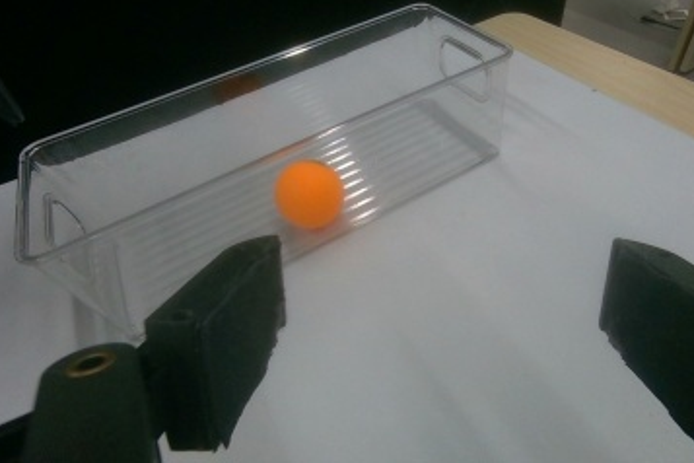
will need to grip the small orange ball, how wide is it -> Approximately 38mm.
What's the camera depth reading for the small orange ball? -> Approximately 223mm.
